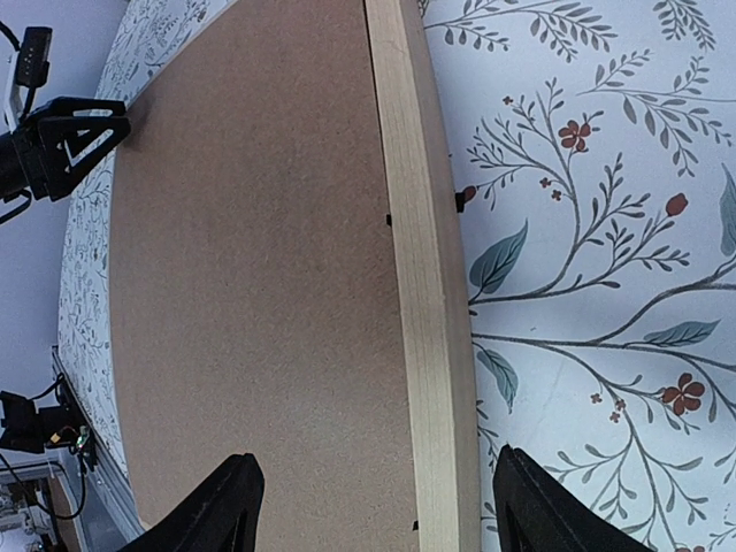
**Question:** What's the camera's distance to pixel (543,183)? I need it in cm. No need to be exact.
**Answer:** approx. 14 centimeters

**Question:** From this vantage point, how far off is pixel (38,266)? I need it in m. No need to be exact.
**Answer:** approx. 0.55 meters

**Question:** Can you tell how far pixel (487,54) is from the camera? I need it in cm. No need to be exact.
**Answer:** approx. 15 centimeters

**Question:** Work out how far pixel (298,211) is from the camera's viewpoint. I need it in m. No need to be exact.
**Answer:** approx. 0.18 meters

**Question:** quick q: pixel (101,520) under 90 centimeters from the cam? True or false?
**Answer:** true

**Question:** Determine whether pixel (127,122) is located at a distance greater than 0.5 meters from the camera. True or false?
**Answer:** false

